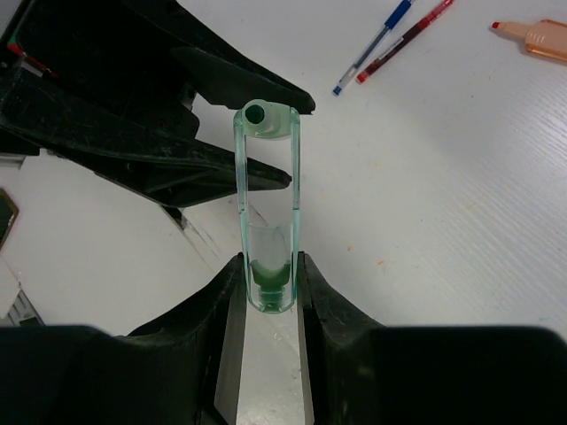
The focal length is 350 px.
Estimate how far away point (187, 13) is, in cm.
16.8
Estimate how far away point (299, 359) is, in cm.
43.1
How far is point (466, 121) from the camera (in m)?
0.34
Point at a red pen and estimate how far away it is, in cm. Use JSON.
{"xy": [406, 35], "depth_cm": 35.1}
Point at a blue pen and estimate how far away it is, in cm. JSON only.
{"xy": [357, 64], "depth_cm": 37.8}
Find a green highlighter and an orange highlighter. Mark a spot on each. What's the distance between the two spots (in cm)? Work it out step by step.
Green highlighter: pixel (270, 243), depth ≈ 14.5 cm
Orange highlighter: pixel (544, 39), depth ≈ 29.7 cm
Difference across the image ≈ 28.0 cm
Depth difference = 29.7 - 14.5 = 15.2 cm
Straight-line distance = √(difference across the image² + depth difference²) = √(28.0² + 15.2²) = 31.9 cm
